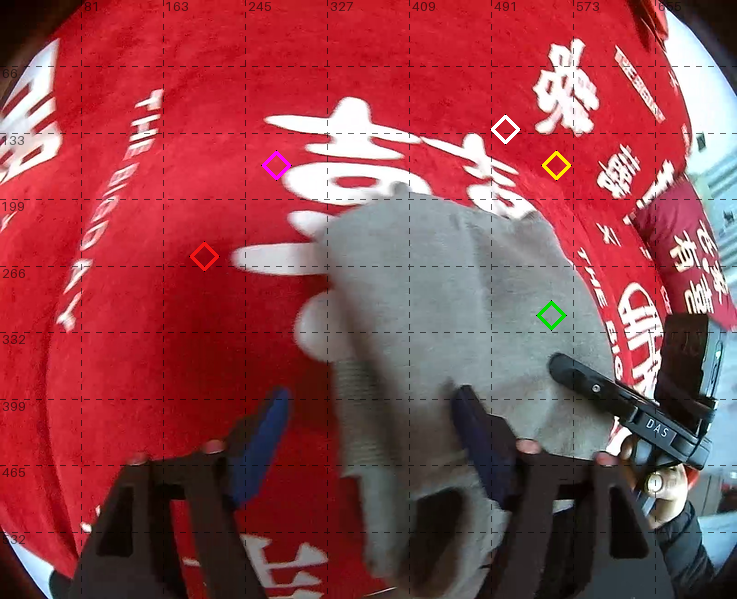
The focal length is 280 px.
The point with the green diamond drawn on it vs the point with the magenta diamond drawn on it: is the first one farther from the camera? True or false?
False
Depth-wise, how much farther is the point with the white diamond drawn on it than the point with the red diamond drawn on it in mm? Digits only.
161
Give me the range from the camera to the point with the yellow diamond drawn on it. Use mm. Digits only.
406
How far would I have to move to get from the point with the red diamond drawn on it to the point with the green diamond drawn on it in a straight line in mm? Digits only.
242
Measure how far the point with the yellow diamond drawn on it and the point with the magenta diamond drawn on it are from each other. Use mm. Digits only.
499
